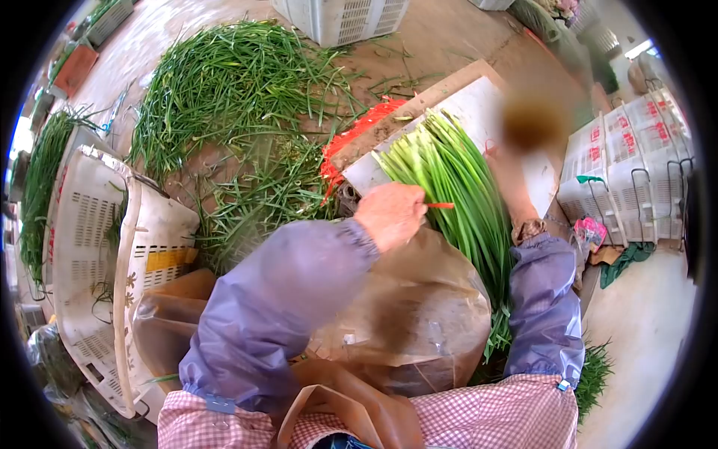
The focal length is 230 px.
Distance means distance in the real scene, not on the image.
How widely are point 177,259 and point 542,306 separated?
823 millimetres

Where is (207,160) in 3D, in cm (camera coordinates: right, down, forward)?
(-49.3, -22.8, 64.5)

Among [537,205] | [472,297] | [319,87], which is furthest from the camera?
[319,87]

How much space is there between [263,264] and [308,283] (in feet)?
0.156

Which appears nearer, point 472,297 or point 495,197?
point 472,297

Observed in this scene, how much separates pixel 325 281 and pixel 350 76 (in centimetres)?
80.9

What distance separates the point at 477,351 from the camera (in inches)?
9.25

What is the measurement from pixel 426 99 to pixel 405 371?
48.6 cm

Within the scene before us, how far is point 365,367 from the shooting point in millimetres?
307

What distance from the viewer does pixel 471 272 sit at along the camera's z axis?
0.292 meters

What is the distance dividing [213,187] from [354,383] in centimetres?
68.1

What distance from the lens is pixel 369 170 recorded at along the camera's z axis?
1.183 feet

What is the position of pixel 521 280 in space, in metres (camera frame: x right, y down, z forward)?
(0.255, 0.081, 0.271)

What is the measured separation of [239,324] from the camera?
0.195 meters

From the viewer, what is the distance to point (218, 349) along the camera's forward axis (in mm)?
176

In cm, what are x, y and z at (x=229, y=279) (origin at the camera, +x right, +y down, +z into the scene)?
(-12.6, 5.4, 20.6)

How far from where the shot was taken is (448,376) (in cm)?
24.1

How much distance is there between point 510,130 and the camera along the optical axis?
0.417 m

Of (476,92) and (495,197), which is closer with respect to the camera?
(495,197)

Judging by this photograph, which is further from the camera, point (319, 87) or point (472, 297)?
point (319, 87)

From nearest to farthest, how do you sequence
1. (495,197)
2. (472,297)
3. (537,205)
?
(472,297)
(495,197)
(537,205)

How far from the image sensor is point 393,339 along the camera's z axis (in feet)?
0.995

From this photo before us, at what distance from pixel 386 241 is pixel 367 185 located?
0.141 meters
